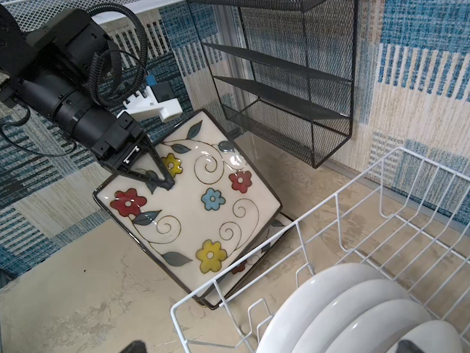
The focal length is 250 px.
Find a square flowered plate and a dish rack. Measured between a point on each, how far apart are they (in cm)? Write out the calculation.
Square flowered plate: at (197, 224), depth ≈ 40.6 cm
Dish rack: at (456, 232), depth ≈ 46.3 cm
Offset in the image plane ≈ 45.9 cm
Depth offset = 46.3 - 40.6 = 5.7 cm
Total distance = sqrt(offset in the image plane^2 + depth offset^2) = sqrt(45.9^2 + 5.7^2) = 46.3 cm
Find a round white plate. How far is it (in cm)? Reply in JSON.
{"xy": [371, 293], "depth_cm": 22.5}
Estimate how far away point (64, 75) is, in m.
0.309
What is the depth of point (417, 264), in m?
0.427
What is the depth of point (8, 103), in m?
0.294
